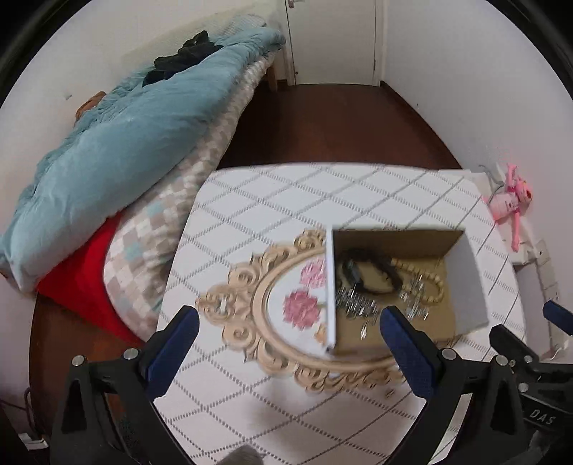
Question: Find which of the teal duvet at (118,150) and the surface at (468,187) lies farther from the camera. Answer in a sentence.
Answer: That's the surface at (468,187).

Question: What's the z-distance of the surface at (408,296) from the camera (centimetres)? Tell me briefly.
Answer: Somewhere near 23.4 centimeters.

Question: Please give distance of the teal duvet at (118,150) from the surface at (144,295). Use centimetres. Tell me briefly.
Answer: About 25.0 centimeters.

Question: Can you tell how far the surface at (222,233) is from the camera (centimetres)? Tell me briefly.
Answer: Roughly 31.5 centimeters from the viewpoint.

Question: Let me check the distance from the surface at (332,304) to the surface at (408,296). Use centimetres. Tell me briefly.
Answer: roughly 12.5 centimeters

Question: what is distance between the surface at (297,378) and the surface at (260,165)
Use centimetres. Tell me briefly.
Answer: ~104.0 centimeters

